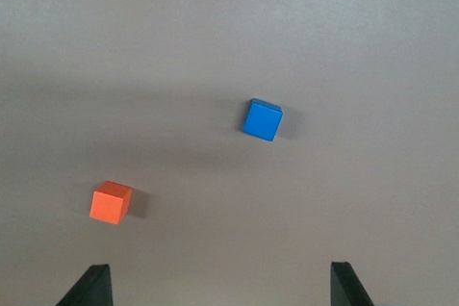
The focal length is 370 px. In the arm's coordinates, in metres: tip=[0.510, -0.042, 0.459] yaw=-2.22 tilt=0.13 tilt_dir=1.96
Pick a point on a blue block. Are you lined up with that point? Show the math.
Blue block: pixel (264, 119)
Going straight down, the gripper lands at: (253, 110)
Offset right in the image ≈ 0.016 m
Offset up in the image ≈ -0.013 m
Image right, in the arm's axes = (cos(yaw), sin(yaw)) = (cos(-2.22), sin(-2.22)) = (-0.605, -0.797)
Image up, in the arm's axes = (-sin(yaw), cos(yaw)) = (0.797, -0.605)
Move = offset right · image right + offset up · image up = 0.016 · (-0.605, -0.797) + (-0.013) · (0.797, -0.605) = (-0.020, -0.005) m
Goal = tip + move = (0.510, -0.042) + (-0.020, -0.005) = (0.490, -0.047) m
Length of the move = √((-0.020)² + (-0.005)²) = 0.021 m
Lined up (within 0.02 m)? 0.021 ≥ 0.02, so no
